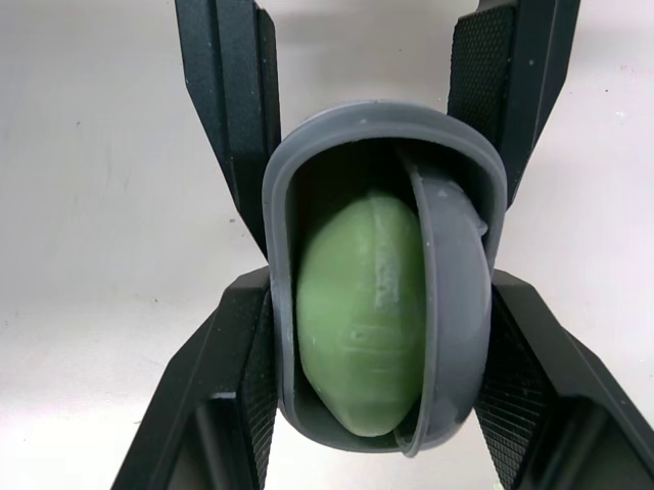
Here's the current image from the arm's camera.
Looking at the picture, what's the actual width of the soap, in millimeters?
=> 21mm
The soap — real length, in millimeters?
=> 39mm
